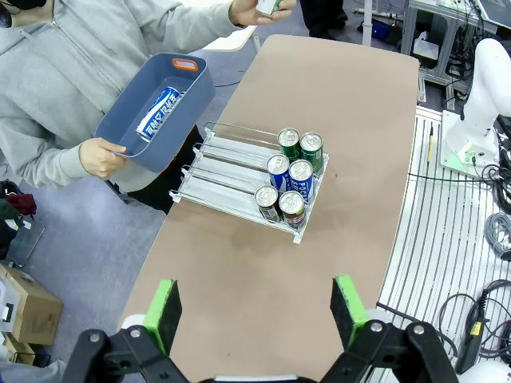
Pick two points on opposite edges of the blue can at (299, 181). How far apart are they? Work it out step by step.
Physical span ≈ 4.7 cm
Edges: (291, 182), (313, 180)
Apparent span = √((313 - 291)² + (182 - 180)²) = 22 px
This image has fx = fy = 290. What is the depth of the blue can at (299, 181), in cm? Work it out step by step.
Distance = focal length × physical span / apparent span = 290 × 4.7 / 22 = 62.0 cm
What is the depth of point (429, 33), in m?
1.71
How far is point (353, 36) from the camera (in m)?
2.28
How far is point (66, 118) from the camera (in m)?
0.56
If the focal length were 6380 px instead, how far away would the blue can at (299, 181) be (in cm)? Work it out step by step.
Distance = focal length × physical span / apparent span = 6380 × 4.7 / 22 = 1363.0 cm
